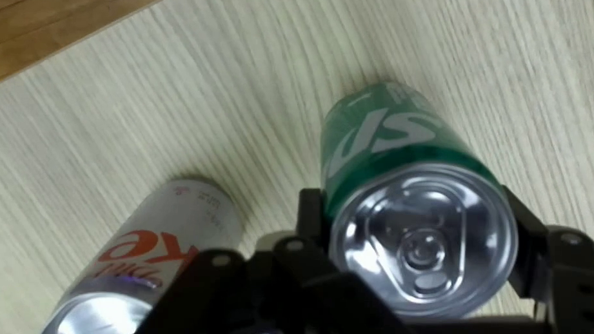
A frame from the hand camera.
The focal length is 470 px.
distance camera the silver can at <170, 227>
1) 0.416 meters 2) 0.852 meters 3) 0.203 meters
=> 3)
How far is the surface at <384, 48> from where the picture was taken?
1) 0.227 meters 2) 0.142 meters
=> 1)
Distance of the surface at <446, 103> from the lens?
1) 0.131 meters 2) 0.234 meters 3) 0.418 meters
=> 2)
The surface at <393, 91> and the surface at <273, 137>: how much farther off is the second one?
1) 0.027 meters 2) 0.094 meters 3) 0.062 meters 4) 0.041 meters
=> 4)
Who's closer to the camera, the surface at <360, 7> or the surface at <99, 166>?
1) the surface at <360, 7> 2) the surface at <99, 166>
=> 1)
is the surface at <589, 11> closer than 0.5 meters to the camera
1) No 2) Yes
=> 2)
